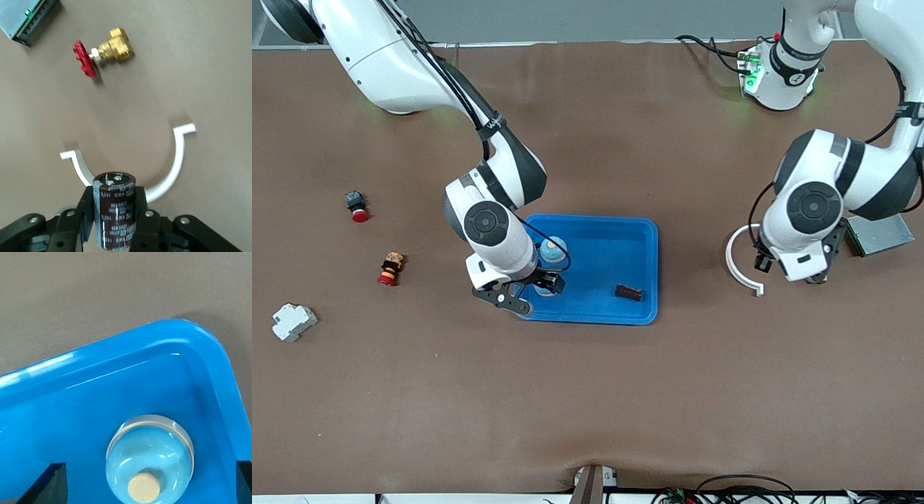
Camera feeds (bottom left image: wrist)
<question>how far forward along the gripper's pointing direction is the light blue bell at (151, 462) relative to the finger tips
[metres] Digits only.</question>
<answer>0.017</answer>
